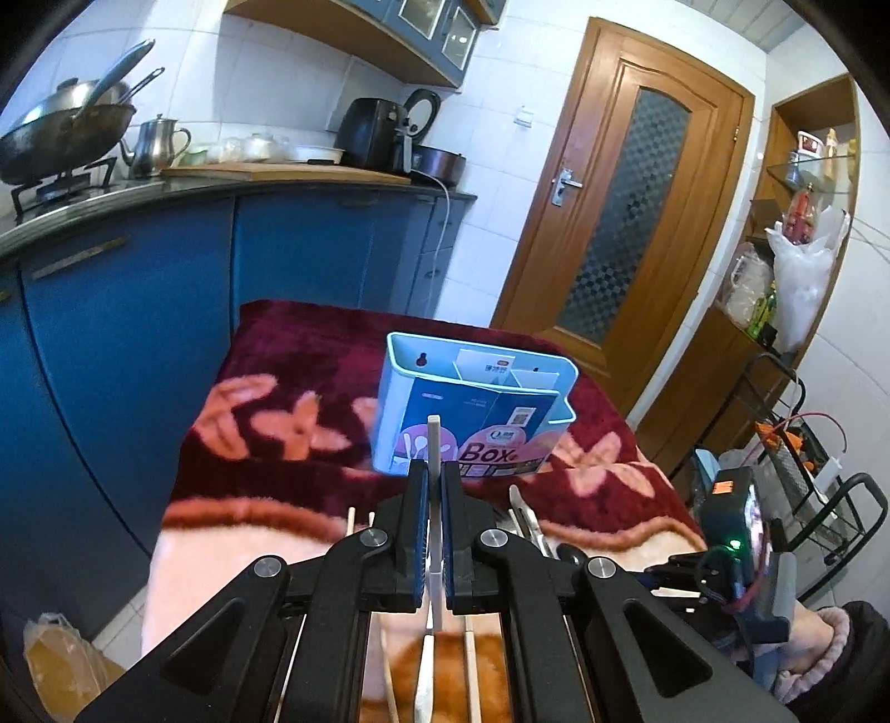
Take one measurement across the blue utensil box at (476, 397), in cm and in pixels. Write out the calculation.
Real span ≈ 12.7 cm
Edges: (466, 476), (484, 344)
Apparent span = √((484 − 466)² + (476 − 344)²) = 133 px
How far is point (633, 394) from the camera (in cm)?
154.6
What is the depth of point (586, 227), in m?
1.303
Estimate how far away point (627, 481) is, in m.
0.373
